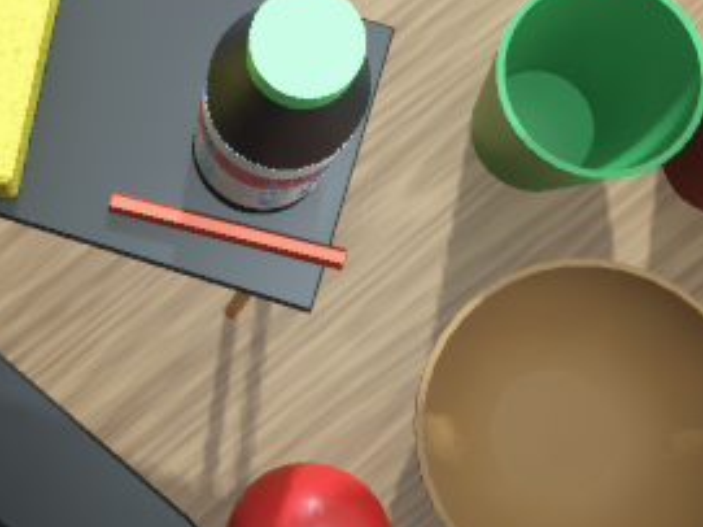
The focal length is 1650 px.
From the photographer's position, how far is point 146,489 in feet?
2.349

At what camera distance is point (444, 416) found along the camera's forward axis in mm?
730

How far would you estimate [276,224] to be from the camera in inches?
22.41

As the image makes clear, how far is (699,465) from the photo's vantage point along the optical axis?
2.410 feet

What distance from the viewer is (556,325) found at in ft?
2.449

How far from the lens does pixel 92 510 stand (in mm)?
712
